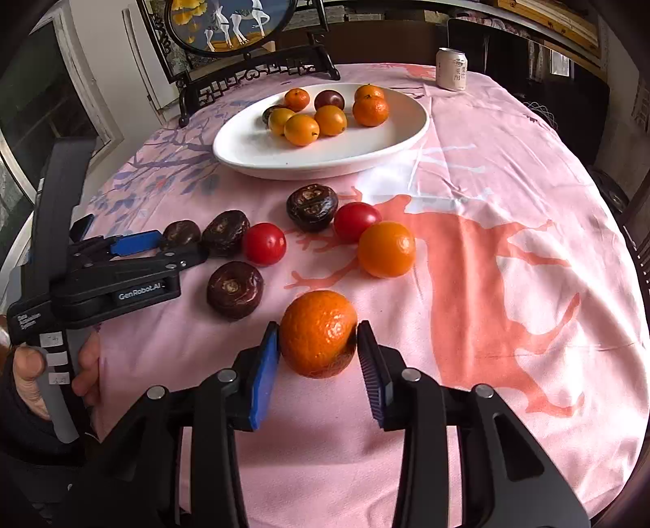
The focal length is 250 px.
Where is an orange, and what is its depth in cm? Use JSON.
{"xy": [319, 323], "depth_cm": 10.7}
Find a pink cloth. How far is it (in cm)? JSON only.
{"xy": [520, 295], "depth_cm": 13.0}
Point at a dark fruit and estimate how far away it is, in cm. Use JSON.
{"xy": [235, 286], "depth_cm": 15.4}
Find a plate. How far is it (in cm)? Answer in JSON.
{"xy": [244, 143], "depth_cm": 28.4}
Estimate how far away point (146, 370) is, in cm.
14.1
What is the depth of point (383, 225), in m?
0.148
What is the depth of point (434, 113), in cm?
28.4
